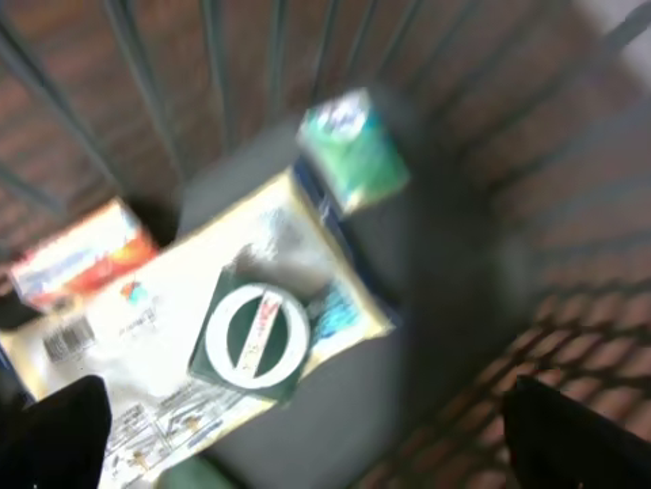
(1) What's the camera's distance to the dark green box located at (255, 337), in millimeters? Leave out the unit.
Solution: 243
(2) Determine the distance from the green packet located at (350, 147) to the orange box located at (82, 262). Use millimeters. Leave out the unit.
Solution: 187
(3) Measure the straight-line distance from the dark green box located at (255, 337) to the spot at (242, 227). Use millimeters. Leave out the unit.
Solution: 74
